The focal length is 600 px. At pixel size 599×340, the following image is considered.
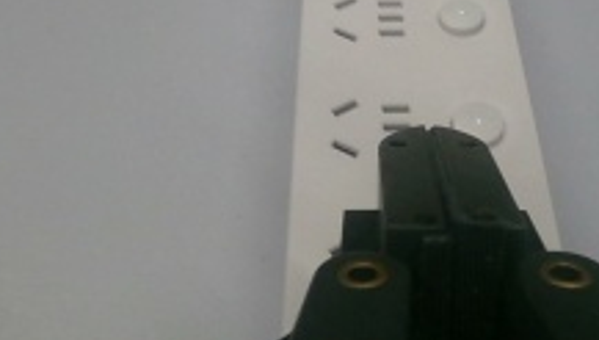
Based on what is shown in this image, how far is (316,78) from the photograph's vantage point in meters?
0.173

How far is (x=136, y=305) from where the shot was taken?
175 millimetres

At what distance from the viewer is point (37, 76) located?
0.222 metres

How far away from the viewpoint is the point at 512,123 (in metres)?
0.160

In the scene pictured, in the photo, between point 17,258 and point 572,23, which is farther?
point 572,23

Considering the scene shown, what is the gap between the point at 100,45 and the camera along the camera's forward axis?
0.228 m

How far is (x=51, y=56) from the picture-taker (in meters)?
0.227

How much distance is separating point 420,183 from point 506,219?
14mm

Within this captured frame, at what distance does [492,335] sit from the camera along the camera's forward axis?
77mm

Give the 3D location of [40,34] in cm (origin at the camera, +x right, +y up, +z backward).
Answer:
(-9.6, 5.1, -23.3)

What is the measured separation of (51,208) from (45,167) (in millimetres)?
16

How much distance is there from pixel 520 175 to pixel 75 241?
129 millimetres

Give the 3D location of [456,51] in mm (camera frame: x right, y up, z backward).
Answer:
(48, 36, -175)

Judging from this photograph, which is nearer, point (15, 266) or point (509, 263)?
point (509, 263)

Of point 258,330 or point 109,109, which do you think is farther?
point 109,109

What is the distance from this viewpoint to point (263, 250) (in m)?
0.181

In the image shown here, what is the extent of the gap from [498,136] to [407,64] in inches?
1.38
